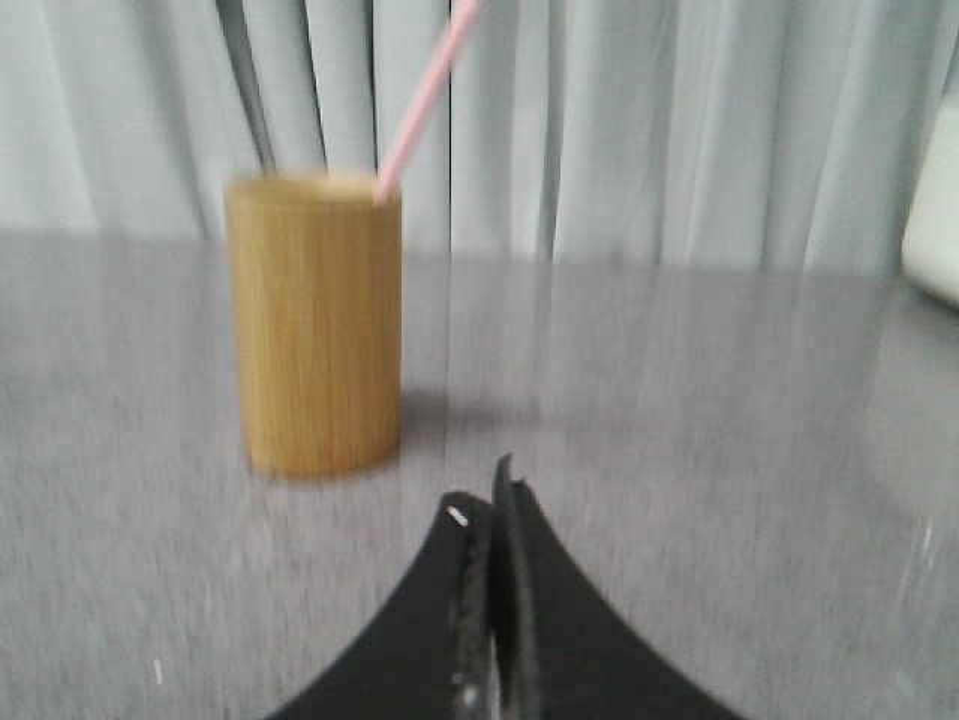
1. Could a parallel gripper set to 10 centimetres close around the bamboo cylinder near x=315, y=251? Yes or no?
yes
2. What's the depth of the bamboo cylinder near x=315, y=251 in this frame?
32.0 centimetres
